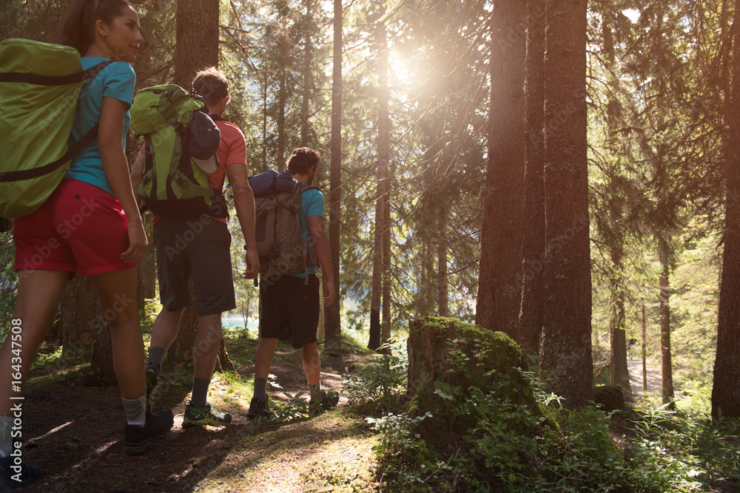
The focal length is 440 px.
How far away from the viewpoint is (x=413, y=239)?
8.55 metres

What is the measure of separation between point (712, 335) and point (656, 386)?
69.3 feet

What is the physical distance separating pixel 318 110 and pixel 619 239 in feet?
31.5

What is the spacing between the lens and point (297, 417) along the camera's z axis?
3.56 meters

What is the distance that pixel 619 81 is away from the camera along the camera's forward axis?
8.43 meters

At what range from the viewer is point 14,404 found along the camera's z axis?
2.08 metres

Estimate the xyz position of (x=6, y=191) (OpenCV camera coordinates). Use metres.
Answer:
(-1.71, -0.26, 2.07)

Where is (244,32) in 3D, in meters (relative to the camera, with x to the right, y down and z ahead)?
(-2.00, -3.42, 7.04)

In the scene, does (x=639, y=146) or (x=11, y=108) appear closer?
(x=11, y=108)

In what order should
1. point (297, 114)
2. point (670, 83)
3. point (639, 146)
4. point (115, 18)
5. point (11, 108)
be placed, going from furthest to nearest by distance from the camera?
point (297, 114), point (639, 146), point (670, 83), point (115, 18), point (11, 108)

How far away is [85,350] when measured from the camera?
592 cm

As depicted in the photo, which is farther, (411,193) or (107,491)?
(411,193)

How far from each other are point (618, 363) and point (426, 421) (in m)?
17.0

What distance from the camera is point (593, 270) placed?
9812mm

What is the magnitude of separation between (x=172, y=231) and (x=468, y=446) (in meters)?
2.38

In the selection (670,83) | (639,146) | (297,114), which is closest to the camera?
(670,83)

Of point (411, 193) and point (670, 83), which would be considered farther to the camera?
point (411, 193)

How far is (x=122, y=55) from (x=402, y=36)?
20.6 ft

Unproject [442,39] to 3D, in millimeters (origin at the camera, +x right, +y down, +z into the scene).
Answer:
(1263, -3590, 7637)

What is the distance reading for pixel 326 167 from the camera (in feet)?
54.9

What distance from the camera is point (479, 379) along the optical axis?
9.14 feet

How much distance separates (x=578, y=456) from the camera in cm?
253

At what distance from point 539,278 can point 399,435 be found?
12.9ft
